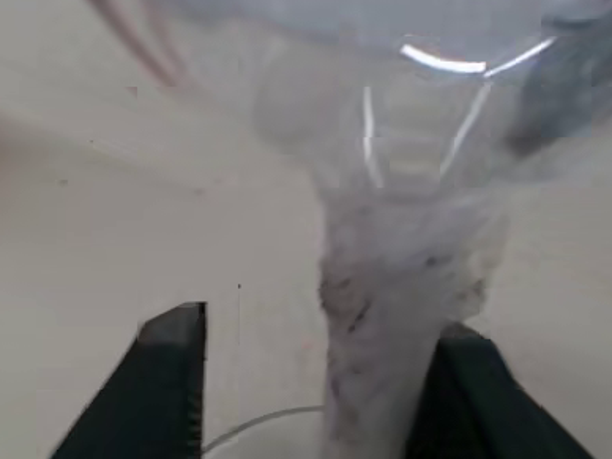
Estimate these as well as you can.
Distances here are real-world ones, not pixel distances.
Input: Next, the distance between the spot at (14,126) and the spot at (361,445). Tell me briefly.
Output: Straight line: 24.1 centimetres.
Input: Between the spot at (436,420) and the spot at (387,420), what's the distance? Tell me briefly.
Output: Somewhere around 0.6 centimetres.
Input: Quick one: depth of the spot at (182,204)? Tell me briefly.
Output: The spot at (182,204) sits about 21.4 centimetres away.
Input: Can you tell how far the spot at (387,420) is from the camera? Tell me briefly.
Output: 7.6 centimetres, roughly.
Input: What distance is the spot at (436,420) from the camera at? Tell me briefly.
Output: 7.3 centimetres.
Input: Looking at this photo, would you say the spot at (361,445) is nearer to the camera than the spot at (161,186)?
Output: yes
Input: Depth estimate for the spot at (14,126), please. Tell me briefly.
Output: Roughly 26.4 centimetres from the viewpoint.
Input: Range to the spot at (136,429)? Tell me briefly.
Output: Depth: 6.3 centimetres.
